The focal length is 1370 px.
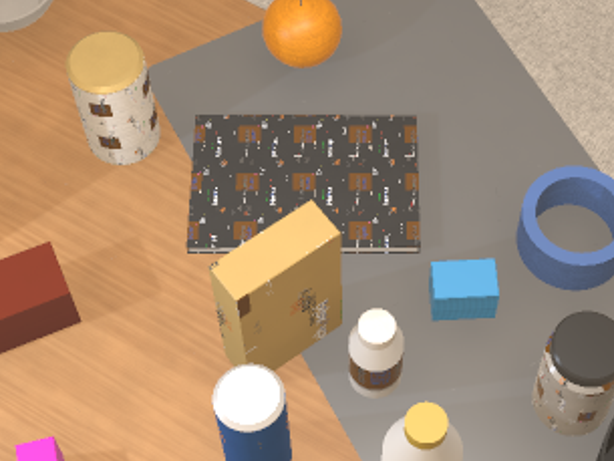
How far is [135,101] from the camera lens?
1.194 meters

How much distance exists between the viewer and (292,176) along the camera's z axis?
1245 millimetres

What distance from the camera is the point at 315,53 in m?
1.274

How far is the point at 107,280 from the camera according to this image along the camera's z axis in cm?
121.3

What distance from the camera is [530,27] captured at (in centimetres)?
216.8

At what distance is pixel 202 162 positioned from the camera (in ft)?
4.118

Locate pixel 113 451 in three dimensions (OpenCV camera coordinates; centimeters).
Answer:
(-15.5, 17.9, 113.7)

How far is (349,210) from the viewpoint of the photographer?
122.6cm

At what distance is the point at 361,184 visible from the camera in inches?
48.78
